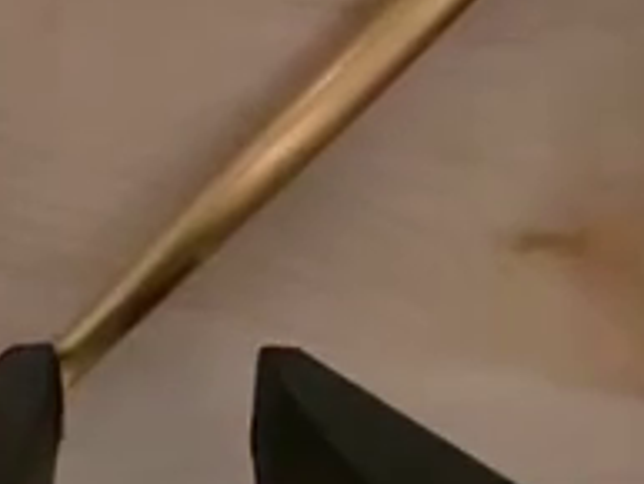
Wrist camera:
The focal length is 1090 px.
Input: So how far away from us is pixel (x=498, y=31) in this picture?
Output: Close to 4.8 inches.
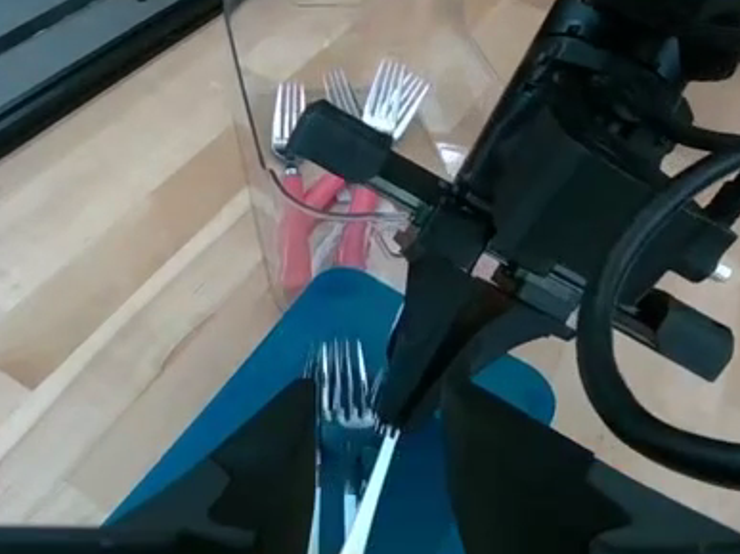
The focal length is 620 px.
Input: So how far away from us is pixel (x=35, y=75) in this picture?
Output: Close to 69.6 inches.
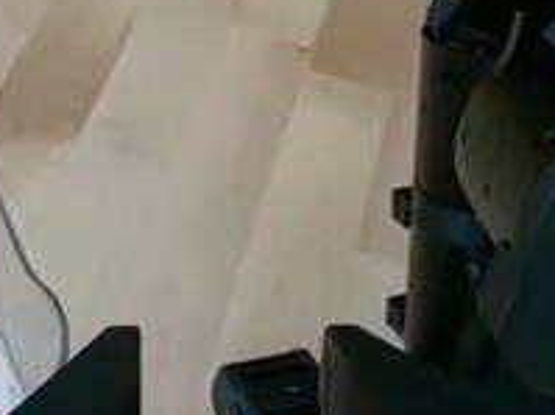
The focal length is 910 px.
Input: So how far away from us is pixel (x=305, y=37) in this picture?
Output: Close to 19.3 inches.
